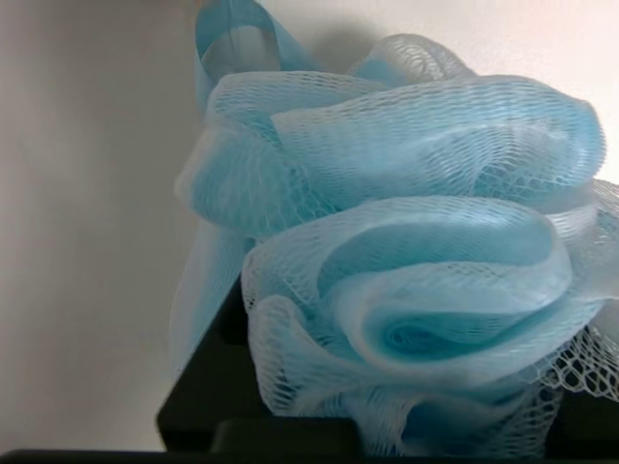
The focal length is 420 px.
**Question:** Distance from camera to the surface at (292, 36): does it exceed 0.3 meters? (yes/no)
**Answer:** no

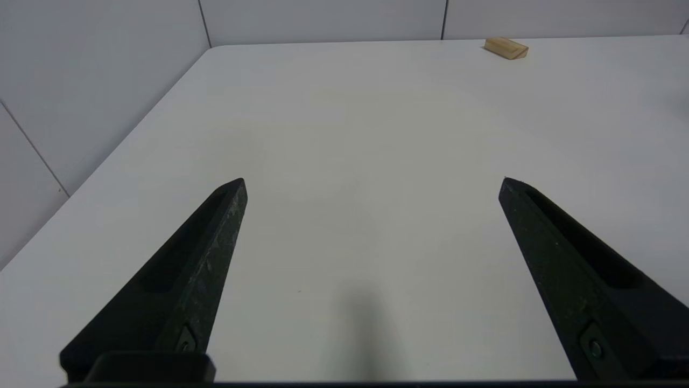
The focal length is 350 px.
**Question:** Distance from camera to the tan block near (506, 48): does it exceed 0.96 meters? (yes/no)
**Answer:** no

